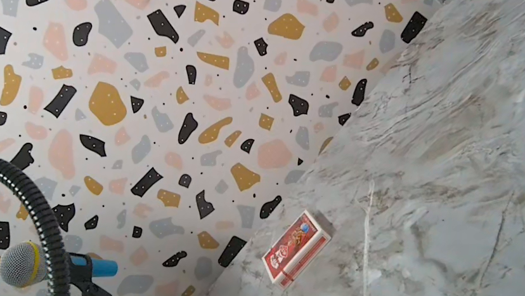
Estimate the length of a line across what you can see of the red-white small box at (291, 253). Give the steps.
Actual size ≈ 9.6 cm
Opposite edges: (270, 278), (321, 219)
Size in the image = sqrt((321 - 270)^2 + (278 - 219)^2) = 78 px
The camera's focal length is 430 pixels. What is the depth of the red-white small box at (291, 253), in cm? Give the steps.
Distance from the camera = focal length * actual size / size in the image = 430 * 9.6 / 78 = 52.9 cm
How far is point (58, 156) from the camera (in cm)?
68.3
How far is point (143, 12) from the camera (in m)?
0.685
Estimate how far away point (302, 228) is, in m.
0.561
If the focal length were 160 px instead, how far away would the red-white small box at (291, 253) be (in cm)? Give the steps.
Distance from the camera = focal length * actual size / size in the image = 160 * 9.6 / 78 = 19.7 cm
